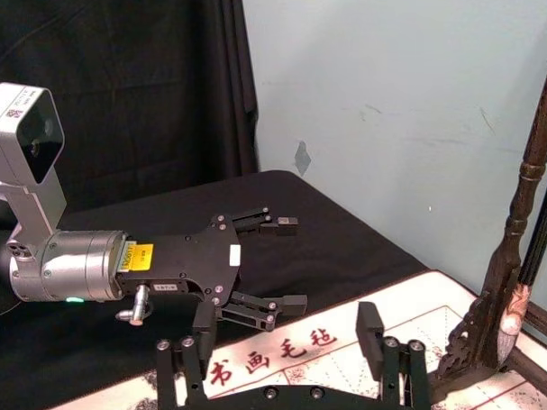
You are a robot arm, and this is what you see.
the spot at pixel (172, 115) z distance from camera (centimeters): 82.5
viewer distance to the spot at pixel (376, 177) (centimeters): 53.5
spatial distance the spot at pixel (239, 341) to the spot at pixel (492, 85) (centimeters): 36.0
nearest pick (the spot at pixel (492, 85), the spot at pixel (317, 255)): spot at pixel (492, 85)
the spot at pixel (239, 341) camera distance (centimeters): 37.1
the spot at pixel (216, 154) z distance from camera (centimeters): 90.4
